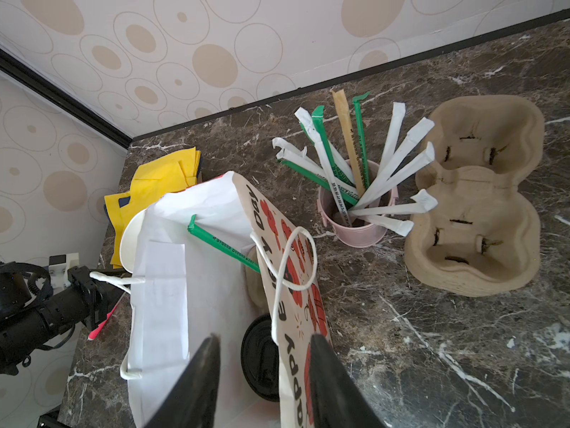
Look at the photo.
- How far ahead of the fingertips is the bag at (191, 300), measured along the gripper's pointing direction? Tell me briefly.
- 12.9 centimetres along the approach axis.
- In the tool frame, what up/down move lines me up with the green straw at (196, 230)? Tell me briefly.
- You'd move 5.8 centimetres down.
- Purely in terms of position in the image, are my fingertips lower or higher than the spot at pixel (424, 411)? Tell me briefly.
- In the image, the fingertips appear higher than the spot at pixel (424, 411).
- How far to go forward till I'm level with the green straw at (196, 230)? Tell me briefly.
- Something like 18.4 centimetres.
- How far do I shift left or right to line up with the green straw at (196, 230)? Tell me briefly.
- It's 8.2 centimetres left.
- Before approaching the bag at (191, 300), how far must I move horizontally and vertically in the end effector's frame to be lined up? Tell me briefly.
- The gripper should go 7.9 centimetres left and 10.7 centimetres down.
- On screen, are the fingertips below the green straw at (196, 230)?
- Yes.
